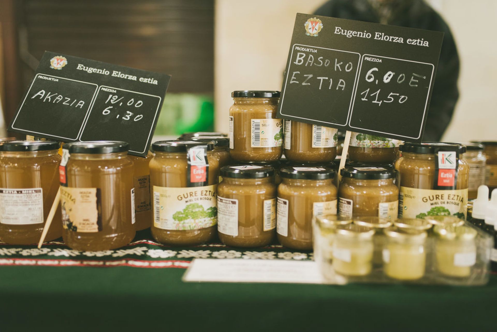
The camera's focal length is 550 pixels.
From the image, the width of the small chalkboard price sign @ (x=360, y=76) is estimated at 210 mm.
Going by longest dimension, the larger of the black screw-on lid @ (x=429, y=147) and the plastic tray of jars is the plastic tray of jars.
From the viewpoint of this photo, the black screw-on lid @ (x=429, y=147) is 728 mm away.
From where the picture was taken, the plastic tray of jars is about 623 mm away.
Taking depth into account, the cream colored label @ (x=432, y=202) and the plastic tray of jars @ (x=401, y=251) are 133 mm apart.
